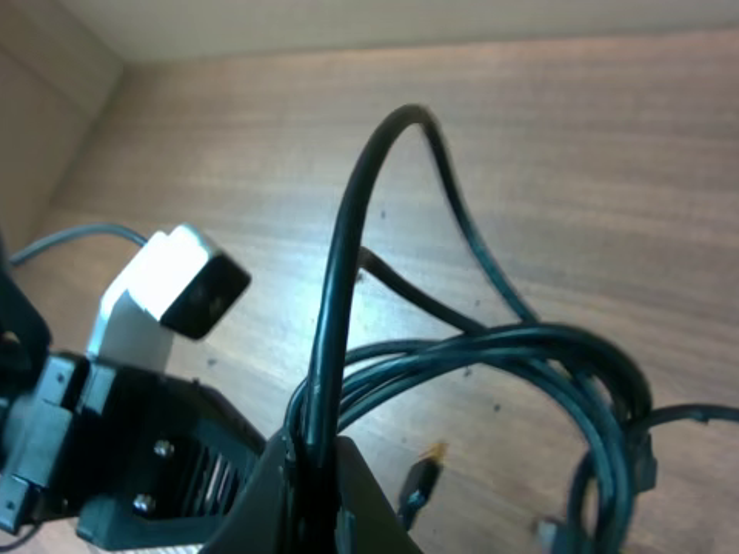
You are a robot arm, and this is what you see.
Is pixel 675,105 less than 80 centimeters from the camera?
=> yes
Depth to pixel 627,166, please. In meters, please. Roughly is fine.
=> 0.40
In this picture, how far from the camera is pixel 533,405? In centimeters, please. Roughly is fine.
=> 36
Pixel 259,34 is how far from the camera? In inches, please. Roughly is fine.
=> 24
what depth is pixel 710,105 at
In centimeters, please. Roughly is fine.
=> 39
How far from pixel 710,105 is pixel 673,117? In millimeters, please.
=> 23
